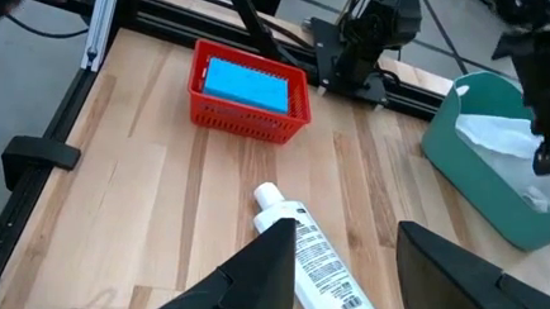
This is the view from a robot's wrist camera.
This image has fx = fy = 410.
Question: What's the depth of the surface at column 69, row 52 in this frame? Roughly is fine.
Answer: 180 cm, roughly.

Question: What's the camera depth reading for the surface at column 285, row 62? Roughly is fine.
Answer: Its depth is about 65 cm.

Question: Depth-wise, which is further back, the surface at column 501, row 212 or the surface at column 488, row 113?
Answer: I'd go with the surface at column 488, row 113.

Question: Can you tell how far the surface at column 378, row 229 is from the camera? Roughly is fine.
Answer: I'd say 51 cm.

